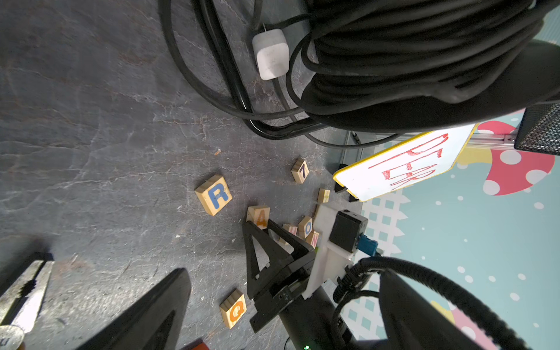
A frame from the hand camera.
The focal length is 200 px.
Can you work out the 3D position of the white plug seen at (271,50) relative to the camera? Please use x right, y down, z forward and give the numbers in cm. (-1.2, -12.0, 21.0)
